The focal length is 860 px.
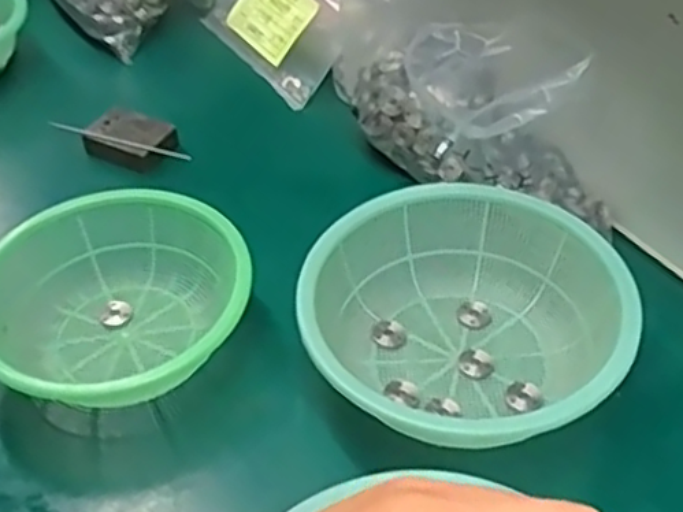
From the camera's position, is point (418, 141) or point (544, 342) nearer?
point (544, 342)

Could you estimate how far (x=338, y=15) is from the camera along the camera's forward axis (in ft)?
2.389

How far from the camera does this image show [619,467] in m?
0.513

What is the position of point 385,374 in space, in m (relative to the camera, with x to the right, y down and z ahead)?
(0.027, 0.073, 0.533)

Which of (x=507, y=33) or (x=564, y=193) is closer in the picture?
(x=507, y=33)

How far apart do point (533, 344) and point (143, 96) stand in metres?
0.473

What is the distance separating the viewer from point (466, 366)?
527 mm

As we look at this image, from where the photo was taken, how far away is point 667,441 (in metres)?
0.511

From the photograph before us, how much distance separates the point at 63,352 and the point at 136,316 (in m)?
0.050

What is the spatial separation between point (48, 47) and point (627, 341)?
23.18 inches

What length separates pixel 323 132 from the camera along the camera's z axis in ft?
2.391

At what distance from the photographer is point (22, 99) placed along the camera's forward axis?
79.1 cm

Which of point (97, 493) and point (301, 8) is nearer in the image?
point (97, 493)

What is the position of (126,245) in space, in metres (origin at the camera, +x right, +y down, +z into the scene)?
(-0.147, -0.007, 0.594)

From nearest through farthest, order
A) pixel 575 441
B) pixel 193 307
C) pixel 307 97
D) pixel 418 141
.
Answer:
pixel 575 441
pixel 193 307
pixel 418 141
pixel 307 97

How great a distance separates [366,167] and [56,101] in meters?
0.304

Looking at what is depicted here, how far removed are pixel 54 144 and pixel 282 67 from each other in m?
0.205

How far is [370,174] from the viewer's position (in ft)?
2.275

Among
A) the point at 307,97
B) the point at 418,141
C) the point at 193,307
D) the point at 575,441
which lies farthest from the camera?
the point at 307,97

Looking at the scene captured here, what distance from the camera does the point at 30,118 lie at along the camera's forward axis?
31.23 inches

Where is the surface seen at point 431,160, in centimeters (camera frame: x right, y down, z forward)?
(6.8, -7.1, 64.6)

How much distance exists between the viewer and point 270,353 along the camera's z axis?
55.9cm

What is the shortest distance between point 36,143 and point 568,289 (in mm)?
447
